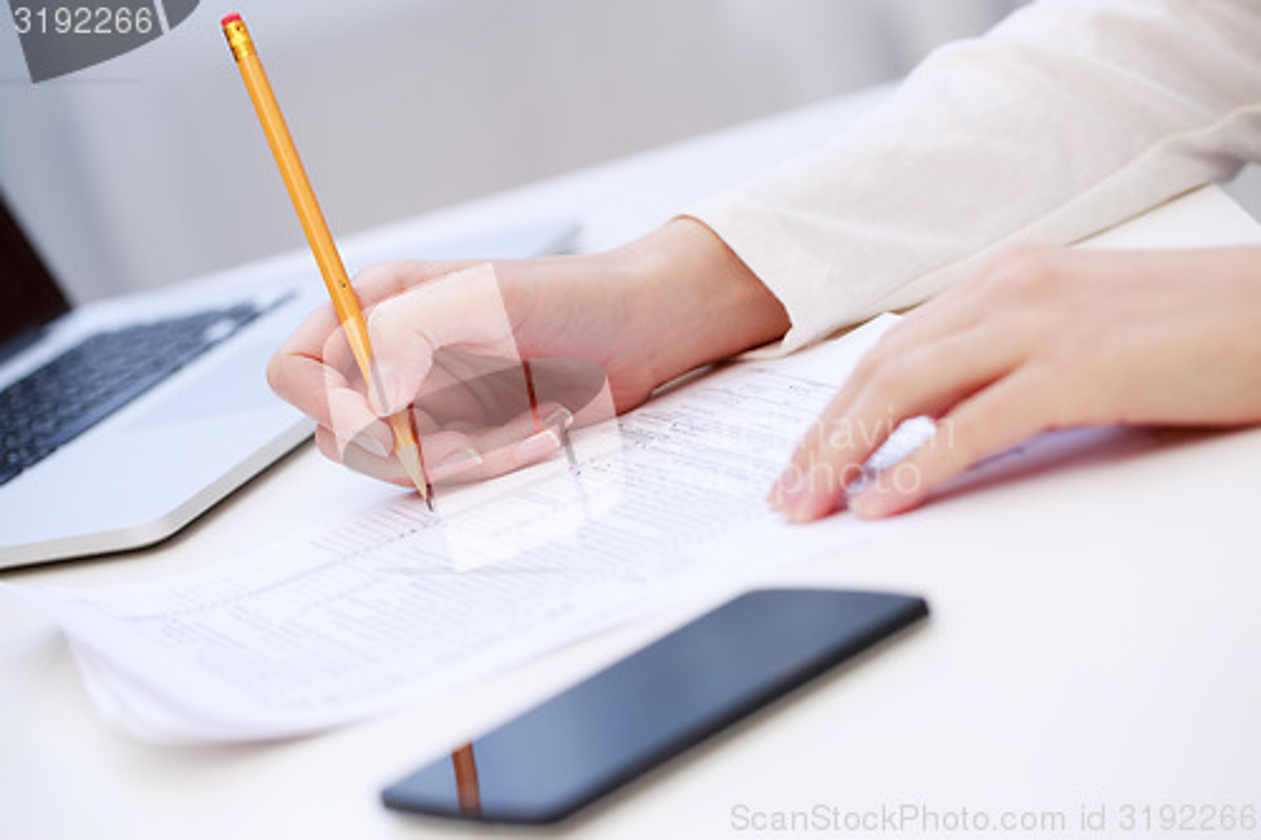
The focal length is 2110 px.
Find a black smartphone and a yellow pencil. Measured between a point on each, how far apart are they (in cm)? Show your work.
Black smartphone: pixel (651, 702), depth ≈ 49.5 cm
Yellow pencil: pixel (319, 233), depth ≈ 66.0 cm
Offset across the image ≈ 16.1 cm
Depth offset = 66.0 − 49.5 = 16.5 cm
Distance = √(offset across the image² + depth offset²) = √(16.1² + 16.5²) = 23.1 cm
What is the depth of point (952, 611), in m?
0.516
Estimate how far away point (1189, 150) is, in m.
0.748
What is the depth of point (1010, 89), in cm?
76.4
